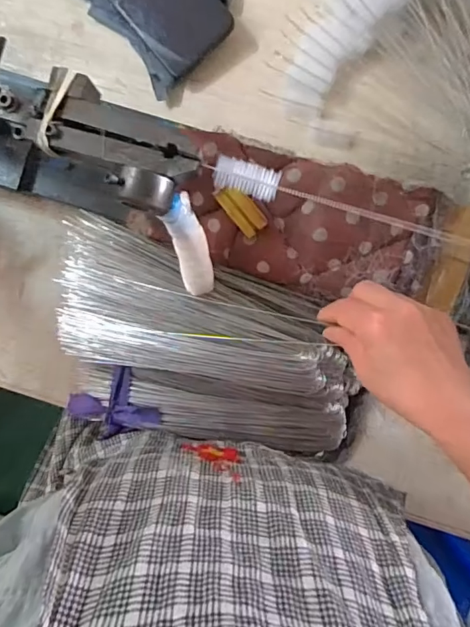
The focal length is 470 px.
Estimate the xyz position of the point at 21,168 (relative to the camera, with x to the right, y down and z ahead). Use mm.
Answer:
(-196, -133, 432)

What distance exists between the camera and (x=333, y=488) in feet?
1.056

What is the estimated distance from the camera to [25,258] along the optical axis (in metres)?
0.489

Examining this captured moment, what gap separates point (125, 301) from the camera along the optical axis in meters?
0.457

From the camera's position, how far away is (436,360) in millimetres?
313

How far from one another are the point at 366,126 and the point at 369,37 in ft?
0.253

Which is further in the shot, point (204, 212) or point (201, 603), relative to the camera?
point (204, 212)

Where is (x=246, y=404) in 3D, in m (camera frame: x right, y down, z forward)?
(0.011, 0.087, 0.449)

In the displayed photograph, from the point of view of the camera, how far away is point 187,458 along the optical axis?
1.090 feet

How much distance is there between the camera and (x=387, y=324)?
0.317m

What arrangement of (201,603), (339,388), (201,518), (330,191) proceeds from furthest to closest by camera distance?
(339,388) > (330,191) > (201,518) > (201,603)

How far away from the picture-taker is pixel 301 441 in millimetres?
449

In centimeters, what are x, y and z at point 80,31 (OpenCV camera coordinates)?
(-15.6, -28.4, 47.4)

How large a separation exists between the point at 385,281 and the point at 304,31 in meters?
0.251

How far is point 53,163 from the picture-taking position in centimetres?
43.2

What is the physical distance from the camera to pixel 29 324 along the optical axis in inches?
19.26

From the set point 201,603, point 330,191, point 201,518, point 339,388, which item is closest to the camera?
point 201,603

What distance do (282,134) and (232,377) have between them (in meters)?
0.242

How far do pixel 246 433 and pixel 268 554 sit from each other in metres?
0.191

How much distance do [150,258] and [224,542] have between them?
0.881ft

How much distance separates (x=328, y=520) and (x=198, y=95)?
0.402 meters

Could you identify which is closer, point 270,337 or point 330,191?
point 330,191
